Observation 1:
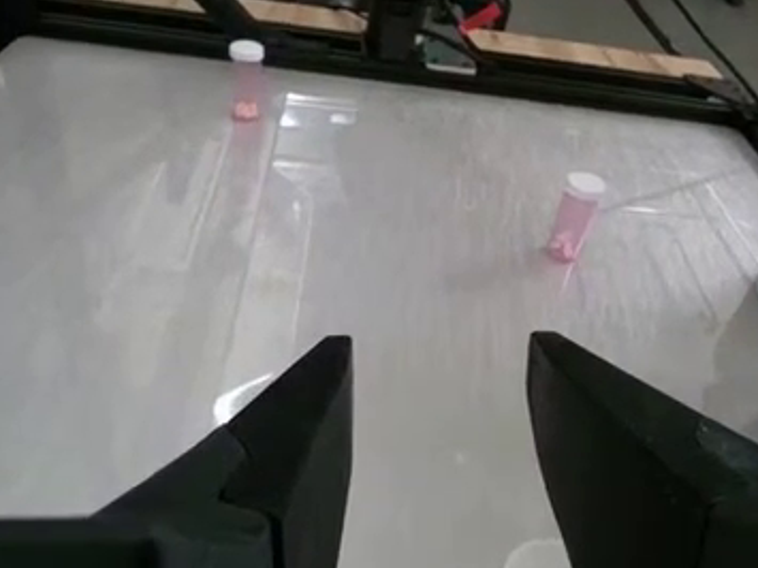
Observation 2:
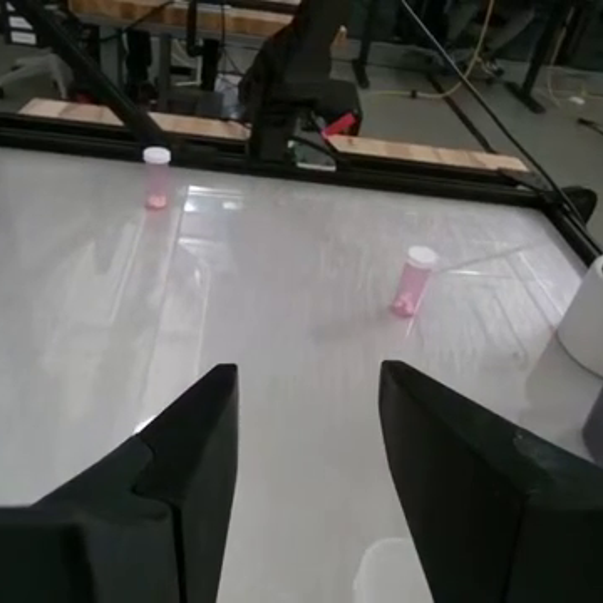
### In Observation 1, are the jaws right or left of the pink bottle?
left

